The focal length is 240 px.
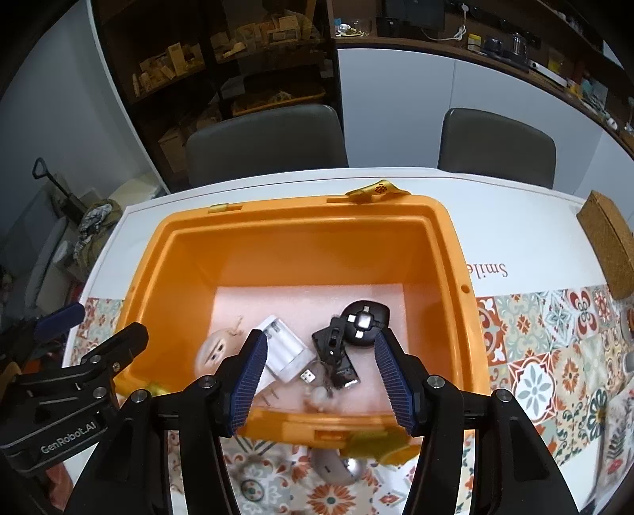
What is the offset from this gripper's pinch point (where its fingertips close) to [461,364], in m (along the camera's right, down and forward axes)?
(0.092, 0.024, 0.006)

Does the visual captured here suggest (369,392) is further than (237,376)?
Yes

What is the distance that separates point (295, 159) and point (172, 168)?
2.811 ft

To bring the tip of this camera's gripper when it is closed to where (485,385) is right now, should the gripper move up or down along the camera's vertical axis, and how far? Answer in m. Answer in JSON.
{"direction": "down", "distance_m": 0.033}

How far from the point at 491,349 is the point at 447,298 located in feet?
0.587

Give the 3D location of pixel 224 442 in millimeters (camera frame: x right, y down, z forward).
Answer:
(-117, 206, 228)

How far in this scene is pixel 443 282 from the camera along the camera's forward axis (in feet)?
0.559

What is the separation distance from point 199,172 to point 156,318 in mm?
439

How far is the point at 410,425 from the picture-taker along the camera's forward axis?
6.5 cm

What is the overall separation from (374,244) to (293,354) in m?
0.148

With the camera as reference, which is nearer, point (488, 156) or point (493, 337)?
point (493, 337)

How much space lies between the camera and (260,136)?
0.472 metres

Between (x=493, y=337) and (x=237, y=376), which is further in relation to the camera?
(x=493, y=337)

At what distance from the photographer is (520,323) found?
0.262m

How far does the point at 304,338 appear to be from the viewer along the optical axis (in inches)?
11.17

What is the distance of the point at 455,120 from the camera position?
0.379 meters

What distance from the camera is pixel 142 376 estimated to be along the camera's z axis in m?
0.168

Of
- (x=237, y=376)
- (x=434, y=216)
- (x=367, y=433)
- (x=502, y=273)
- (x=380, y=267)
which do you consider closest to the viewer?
(x=237, y=376)

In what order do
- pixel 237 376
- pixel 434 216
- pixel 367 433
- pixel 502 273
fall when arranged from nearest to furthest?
pixel 237 376 < pixel 367 433 < pixel 434 216 < pixel 502 273

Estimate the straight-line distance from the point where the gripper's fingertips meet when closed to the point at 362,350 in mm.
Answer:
155

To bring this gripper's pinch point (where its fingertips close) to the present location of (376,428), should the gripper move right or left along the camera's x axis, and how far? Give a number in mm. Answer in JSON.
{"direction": "right", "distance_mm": 29}

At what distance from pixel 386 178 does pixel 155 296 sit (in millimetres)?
437

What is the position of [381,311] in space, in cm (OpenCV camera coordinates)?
(6.7, 4.2, 26.2)

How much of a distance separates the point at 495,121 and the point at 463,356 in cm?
54.4

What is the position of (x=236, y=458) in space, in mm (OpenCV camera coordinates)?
(-100, 221, 216)

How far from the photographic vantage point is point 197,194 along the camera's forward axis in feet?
1.618

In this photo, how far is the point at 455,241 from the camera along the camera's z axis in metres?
0.173
